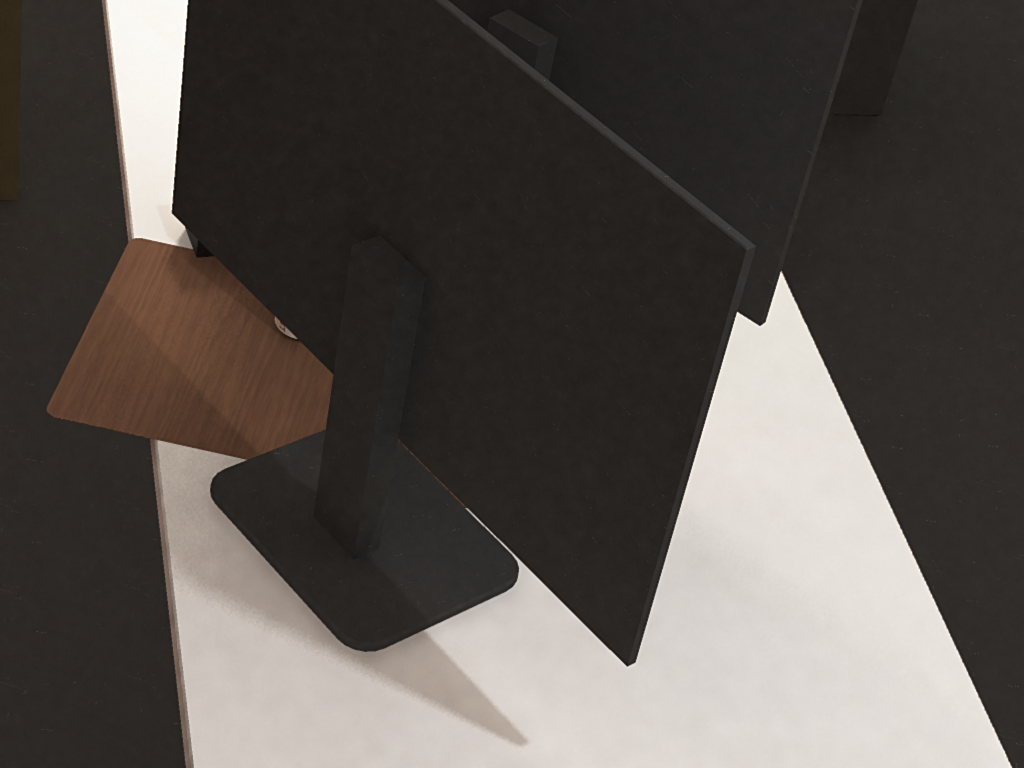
1. How much distance lies between the monitor at (452, 313) and the spot at pixel (688, 247), point to point?
~0.27 meters
2. How much distance lies between the spot at pixel (3, 449) and the spot at pixel (886, 684), point to point?
~1.50 meters
3. How much distance lies between the spot at pixel (948, 7) and the spot at pixel (725, 750), point to point?
~2.84 meters
4. How much distance lies between the spot at pixel (226, 279) and the spot at pixel (422, 456), point to point?
~0.41 meters
5. Work out how far the spot at pixel (688, 247) is from the camera's viewpoint.
~1.31 meters
